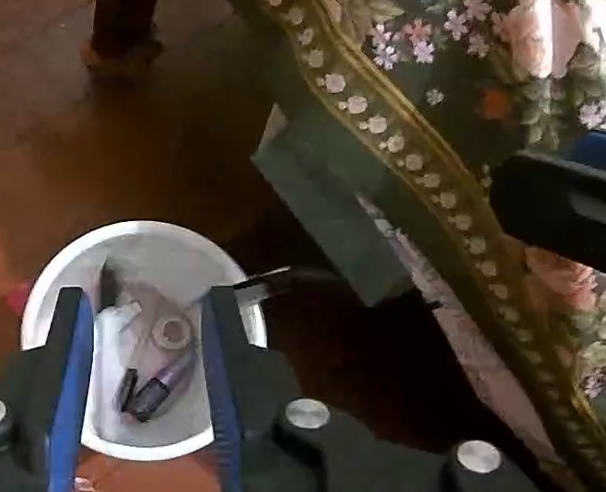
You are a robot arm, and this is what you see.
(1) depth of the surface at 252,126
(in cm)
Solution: Approx. 69.4 centimetres.
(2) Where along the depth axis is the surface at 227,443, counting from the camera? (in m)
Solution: Approx. 0.080 metres.
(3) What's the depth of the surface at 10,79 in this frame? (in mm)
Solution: Approx. 581 millimetres.
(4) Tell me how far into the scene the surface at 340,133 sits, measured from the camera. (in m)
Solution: Approx. 0.319 metres.
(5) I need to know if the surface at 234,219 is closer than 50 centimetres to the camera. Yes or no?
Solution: No.
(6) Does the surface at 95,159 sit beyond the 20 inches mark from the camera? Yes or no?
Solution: Yes.
